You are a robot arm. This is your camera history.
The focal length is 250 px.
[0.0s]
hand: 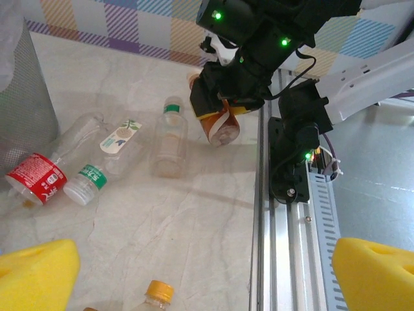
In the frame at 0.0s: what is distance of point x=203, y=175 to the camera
0.449 m
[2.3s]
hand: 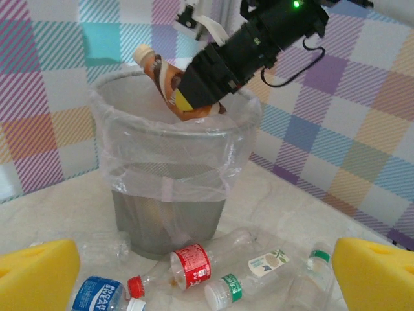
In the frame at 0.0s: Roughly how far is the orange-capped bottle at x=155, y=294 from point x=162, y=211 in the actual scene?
0.131 m
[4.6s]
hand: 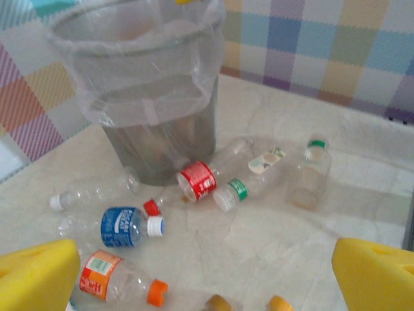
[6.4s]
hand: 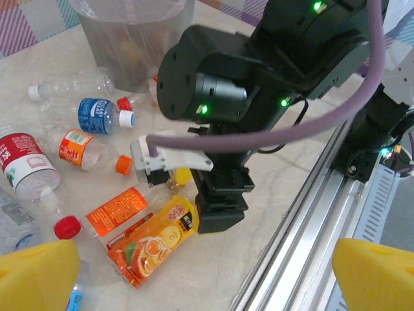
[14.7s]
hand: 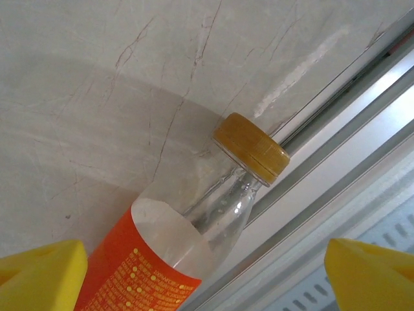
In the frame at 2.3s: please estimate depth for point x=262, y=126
0.821 m
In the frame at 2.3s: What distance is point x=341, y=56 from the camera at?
0.608 m
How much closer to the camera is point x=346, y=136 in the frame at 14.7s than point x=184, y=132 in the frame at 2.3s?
0.131 m
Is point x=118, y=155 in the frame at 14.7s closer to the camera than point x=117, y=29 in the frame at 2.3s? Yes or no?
Yes
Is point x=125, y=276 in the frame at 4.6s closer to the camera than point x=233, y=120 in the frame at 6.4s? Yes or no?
No
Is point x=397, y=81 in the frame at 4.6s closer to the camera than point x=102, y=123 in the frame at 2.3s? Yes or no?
No
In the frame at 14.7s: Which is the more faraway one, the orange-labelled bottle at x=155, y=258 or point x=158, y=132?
Point x=158, y=132
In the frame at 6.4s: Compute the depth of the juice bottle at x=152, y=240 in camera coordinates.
0.327 m
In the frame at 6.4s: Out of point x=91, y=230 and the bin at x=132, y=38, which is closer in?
Point x=91, y=230
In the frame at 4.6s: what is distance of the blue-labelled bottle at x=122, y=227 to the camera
0.378 m
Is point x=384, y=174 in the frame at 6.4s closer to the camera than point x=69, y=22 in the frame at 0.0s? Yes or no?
Yes
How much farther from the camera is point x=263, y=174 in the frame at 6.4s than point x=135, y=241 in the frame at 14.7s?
0.350 m
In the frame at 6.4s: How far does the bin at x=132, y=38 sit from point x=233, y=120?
0.333 m
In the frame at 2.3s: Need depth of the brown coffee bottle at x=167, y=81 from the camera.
0.364 m
